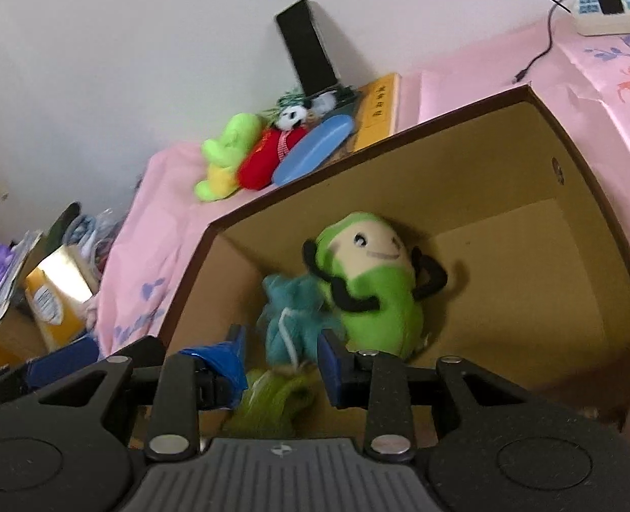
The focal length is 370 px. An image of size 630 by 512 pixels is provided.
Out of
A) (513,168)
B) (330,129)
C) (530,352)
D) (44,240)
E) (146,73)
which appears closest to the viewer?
(530,352)

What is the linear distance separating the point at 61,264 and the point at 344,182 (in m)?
0.746

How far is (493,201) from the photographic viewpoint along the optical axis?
0.988 feet

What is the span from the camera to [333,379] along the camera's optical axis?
9.9cm

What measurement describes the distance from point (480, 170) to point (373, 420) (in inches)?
10.54

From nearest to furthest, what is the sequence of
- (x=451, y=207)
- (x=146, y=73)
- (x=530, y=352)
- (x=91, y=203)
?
(x=530, y=352)
(x=451, y=207)
(x=146, y=73)
(x=91, y=203)

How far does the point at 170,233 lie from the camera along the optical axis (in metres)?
0.720

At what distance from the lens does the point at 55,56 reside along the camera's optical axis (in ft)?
2.236

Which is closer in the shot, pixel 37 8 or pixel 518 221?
pixel 518 221

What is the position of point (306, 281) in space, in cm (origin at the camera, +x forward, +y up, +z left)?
(34.2, -2.3, 0.7)

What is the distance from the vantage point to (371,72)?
0.618m

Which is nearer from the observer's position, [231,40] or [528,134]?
[528,134]

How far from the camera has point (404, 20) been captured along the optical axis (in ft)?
1.717

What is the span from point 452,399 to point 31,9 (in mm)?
1065

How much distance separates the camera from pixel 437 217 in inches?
12.86

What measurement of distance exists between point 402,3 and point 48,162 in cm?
116.2

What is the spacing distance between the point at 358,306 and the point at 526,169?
0.588ft

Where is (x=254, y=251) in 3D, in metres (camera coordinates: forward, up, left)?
(0.395, 0.004, 0.064)

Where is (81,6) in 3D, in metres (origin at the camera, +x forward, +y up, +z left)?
(0.567, 0.545, 0.497)

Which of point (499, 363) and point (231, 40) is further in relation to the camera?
point (231, 40)

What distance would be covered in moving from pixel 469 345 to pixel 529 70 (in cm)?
39.2

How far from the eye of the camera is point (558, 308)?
0.743 feet

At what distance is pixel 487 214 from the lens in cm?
31.3
